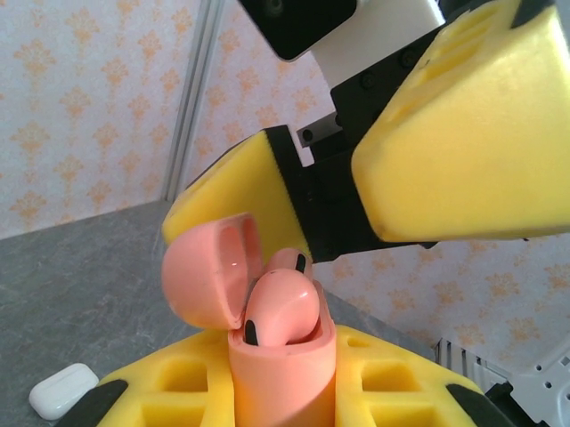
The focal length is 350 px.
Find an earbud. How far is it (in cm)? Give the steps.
Location: (283, 306)
Edge pixels: (246, 307), (319, 307)
Span in the image = 319 - 246 = 73 px
Physical span ≈ 1.4 cm
Depth = focal length · physical span / span in the image = 350 · 1.4 / 73 = 6.7 cm
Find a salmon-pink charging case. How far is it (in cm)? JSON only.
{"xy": [212, 266], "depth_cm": 6.0}
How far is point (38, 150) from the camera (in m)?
0.59
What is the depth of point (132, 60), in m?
0.67
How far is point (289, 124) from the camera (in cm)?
75.8
